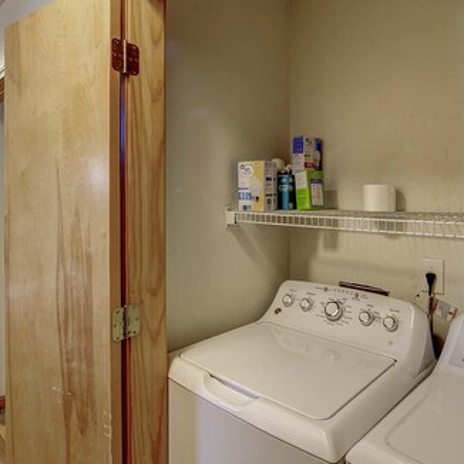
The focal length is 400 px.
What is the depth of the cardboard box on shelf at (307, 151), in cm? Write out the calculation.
Edge pixels: (301, 135), (301, 170)
Real size ≈ 13.4 cm
Size in the image = 170 - 135 = 35 px
Depth = focal length · real size / size in the image = 400 · 13.4 / 35 = 153.1 cm
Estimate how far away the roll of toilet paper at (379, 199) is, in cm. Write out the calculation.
Edge pixels: (362, 197), (396, 197)
Real size ≈ 11.4 cm
Size in the image = 396 - 362 = 34 px
Depth = focal length · real size / size in the image = 400 · 11.4 / 34 = 134.1 cm
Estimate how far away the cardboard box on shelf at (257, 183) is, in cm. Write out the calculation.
Edge pixels: (257, 160), (257, 212)
Real size ≈ 18.9 cm
Size in the image = 212 - 160 = 52 px
Depth = focal length · real size / size in the image = 400 · 18.9 / 52 = 145.4 cm
